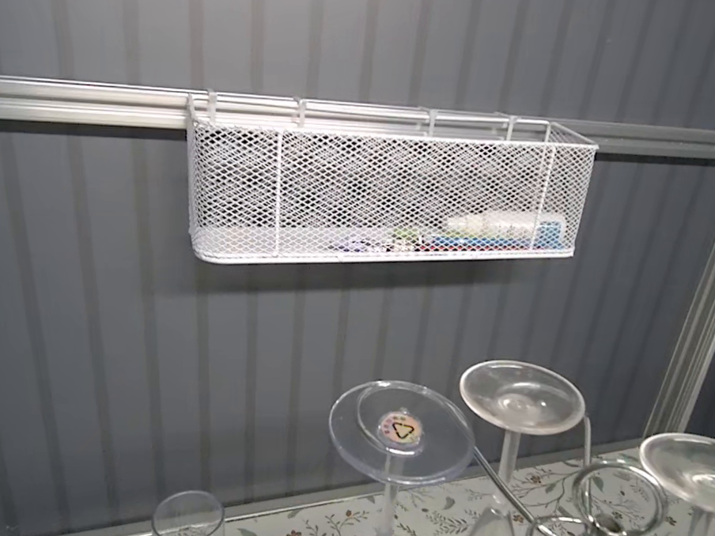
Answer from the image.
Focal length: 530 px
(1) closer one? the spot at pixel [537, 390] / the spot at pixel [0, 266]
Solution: That's the spot at pixel [537, 390].
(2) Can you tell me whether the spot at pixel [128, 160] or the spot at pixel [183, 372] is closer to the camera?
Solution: The spot at pixel [128, 160] is closer to the camera.
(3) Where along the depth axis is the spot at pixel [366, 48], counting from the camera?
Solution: Somewhere near 56cm.
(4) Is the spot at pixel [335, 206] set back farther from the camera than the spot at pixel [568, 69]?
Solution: Nope
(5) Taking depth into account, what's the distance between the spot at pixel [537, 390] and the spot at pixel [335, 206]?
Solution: It's about 24cm.
